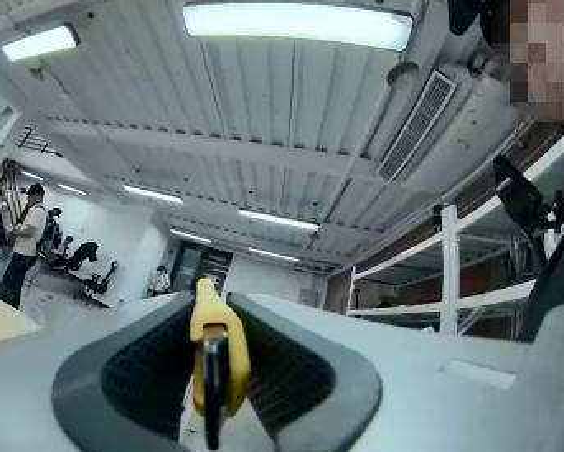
Which of these is closer to the viewer: pixel x=165, y=53 or pixel x=330, y=144? -> pixel x=165, y=53
Would pixel x=315, y=27 be farther from the viewpoint than pixel x=60, y=309? True or false? -> false
In the actual world, pixel x=152, y=94 is how far from pixel x=335, y=10? -> 6.7 feet
Out of pixel x=335, y=10 and pixel x=152, y=94, which one is the farther away? -> pixel x=152, y=94
At what distance from the camera does pixel x=258, y=2 appear? -> 3.0 feet
